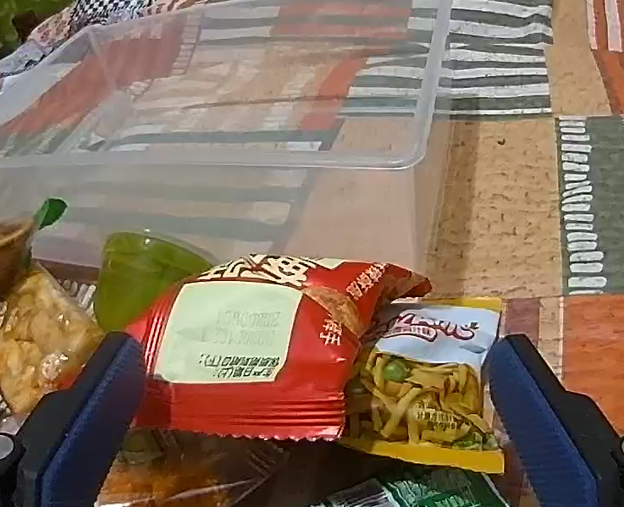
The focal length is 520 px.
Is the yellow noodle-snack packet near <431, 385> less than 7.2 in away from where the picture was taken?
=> Yes
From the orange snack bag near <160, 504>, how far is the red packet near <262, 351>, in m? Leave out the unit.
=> 0.052
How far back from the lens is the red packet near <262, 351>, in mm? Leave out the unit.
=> 121
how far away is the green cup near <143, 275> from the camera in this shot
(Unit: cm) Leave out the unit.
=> 18.7
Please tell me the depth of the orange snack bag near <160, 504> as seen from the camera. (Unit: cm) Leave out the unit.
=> 12.3
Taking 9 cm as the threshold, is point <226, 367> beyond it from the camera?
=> Yes
